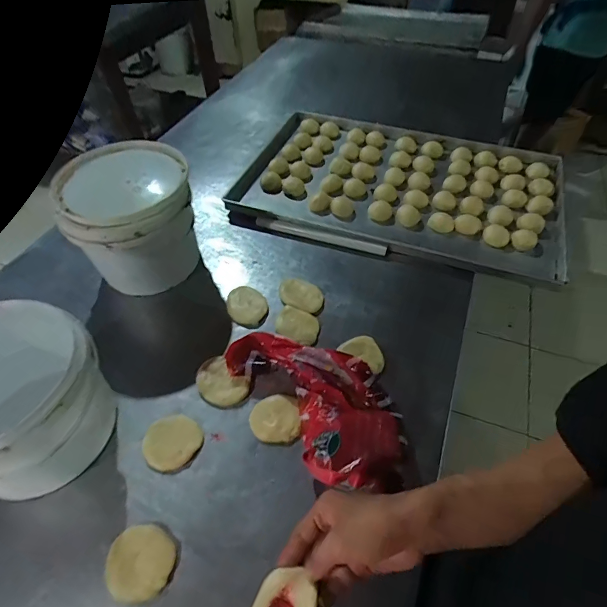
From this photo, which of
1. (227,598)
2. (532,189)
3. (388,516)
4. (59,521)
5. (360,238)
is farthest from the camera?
(532,189)

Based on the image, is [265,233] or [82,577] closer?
[82,577]

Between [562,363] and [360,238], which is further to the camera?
[562,363]

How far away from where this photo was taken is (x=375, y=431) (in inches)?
20.03

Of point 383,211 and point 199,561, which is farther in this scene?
point 383,211

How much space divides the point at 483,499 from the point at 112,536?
43.9 cm

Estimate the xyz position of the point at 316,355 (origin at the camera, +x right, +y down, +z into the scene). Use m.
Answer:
(0.019, 0.077, 0.567)

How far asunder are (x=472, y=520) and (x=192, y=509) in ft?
1.127

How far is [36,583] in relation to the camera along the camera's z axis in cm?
45.1

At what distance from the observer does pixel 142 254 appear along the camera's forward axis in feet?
2.095

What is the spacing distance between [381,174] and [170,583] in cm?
95.1

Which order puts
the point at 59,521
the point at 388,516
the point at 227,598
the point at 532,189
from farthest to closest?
the point at 532,189, the point at 59,521, the point at 227,598, the point at 388,516

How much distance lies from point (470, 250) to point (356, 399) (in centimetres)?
44.5

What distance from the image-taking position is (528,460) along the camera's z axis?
0.345 metres

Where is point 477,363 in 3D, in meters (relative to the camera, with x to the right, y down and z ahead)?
(0.694, 0.240, 1.533)

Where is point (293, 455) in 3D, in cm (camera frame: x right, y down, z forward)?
(-1.4, 21.2, 53.7)

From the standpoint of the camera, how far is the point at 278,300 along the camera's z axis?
27.81 inches

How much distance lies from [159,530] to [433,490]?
34.7 cm

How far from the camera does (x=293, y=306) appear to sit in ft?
2.275

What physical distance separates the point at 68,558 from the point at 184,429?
19.3 centimetres

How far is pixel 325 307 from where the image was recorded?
70.0 centimetres

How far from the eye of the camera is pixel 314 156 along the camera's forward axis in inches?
39.54

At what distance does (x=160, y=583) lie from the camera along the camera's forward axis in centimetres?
44.4
